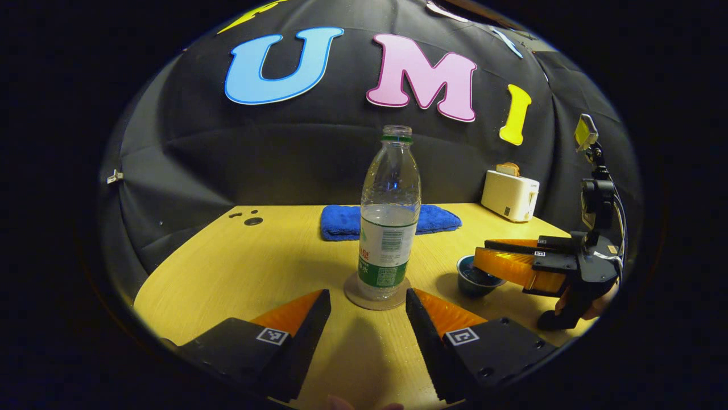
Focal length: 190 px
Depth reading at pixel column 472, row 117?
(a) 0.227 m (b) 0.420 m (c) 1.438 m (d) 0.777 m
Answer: b
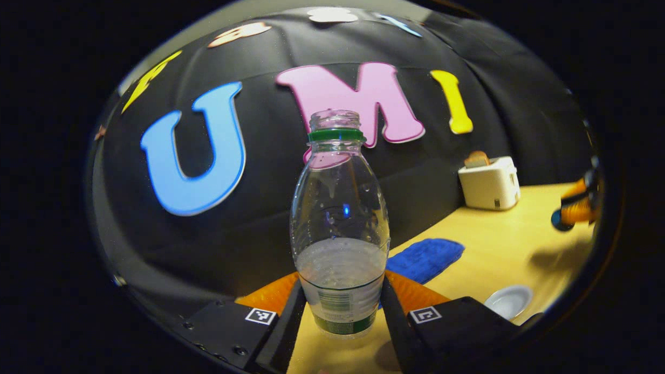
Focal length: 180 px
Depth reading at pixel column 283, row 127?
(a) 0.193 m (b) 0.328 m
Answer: b
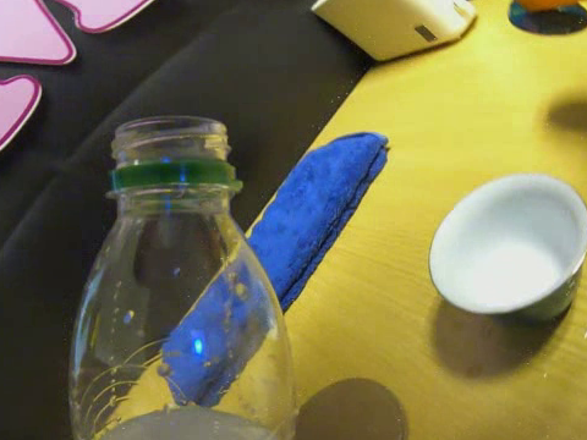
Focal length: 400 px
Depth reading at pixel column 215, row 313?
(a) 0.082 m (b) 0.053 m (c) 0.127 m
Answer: a
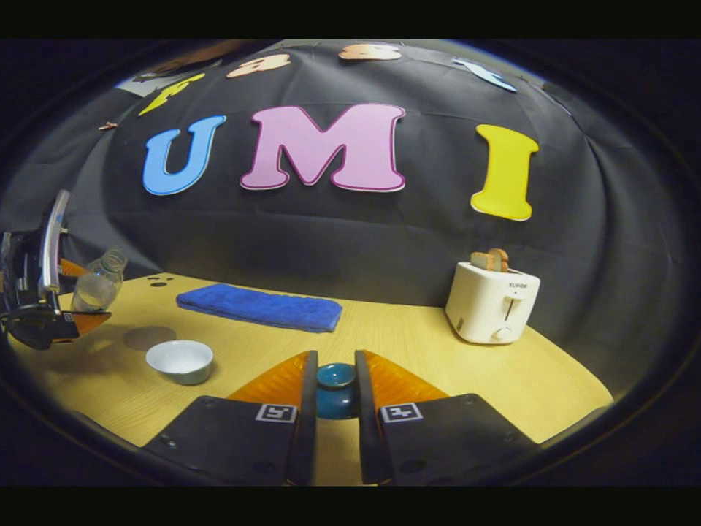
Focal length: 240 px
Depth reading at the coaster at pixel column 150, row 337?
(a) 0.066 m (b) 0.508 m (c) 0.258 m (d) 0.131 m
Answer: c
